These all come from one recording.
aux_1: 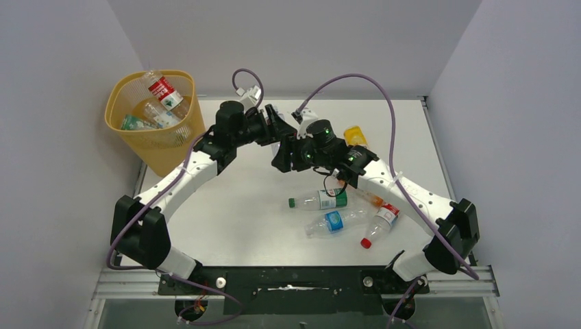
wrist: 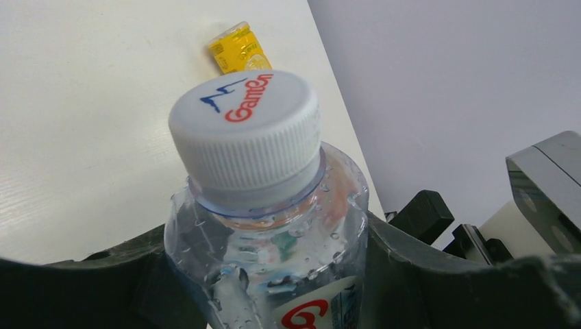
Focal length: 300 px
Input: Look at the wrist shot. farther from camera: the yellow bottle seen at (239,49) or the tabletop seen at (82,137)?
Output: the yellow bottle
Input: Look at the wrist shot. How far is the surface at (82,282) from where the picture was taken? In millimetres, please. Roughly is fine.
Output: around 47 mm
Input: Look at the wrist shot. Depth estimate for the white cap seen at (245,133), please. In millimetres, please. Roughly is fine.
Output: around 69 mm
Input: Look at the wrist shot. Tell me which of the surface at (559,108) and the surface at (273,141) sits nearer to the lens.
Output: the surface at (273,141)
